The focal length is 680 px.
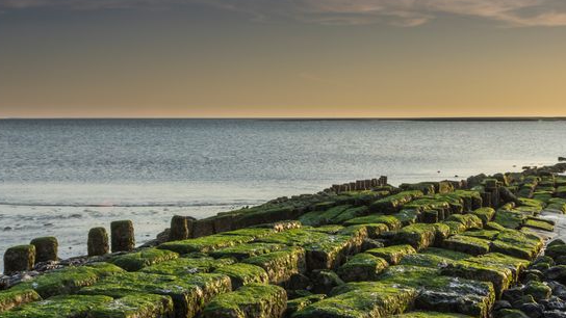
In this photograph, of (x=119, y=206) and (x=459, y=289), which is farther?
(x=119, y=206)

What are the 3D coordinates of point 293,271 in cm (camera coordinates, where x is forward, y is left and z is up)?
(1124, -19, -187)

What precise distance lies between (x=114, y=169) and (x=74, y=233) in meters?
33.6

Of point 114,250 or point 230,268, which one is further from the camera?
point 114,250

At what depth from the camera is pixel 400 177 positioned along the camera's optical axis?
5090cm

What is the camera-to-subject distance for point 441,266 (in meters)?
11.7

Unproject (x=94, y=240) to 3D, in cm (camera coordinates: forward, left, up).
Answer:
(1628, 433, -191)

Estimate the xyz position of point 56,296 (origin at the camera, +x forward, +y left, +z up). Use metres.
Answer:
(8.51, 2.71, -1.67)

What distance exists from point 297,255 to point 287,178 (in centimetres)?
3800

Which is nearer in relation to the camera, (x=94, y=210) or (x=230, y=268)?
(x=230, y=268)

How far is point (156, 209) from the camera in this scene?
32058mm

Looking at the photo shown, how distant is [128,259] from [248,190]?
2999cm

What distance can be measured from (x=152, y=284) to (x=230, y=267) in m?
1.46

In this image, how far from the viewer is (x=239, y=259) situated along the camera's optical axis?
1088cm

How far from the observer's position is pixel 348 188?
99.3 feet

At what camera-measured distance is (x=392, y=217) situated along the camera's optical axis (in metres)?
15.7

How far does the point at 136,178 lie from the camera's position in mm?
49287

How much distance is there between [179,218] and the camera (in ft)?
53.0

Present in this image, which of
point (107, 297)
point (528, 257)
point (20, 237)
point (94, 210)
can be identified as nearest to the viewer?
point (107, 297)

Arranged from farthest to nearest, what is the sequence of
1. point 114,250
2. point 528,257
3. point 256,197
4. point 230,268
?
1. point 256,197
2. point 114,250
3. point 528,257
4. point 230,268

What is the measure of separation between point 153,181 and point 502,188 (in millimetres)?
27607

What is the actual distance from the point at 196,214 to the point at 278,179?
19.2 m

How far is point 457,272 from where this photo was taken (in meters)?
11.3
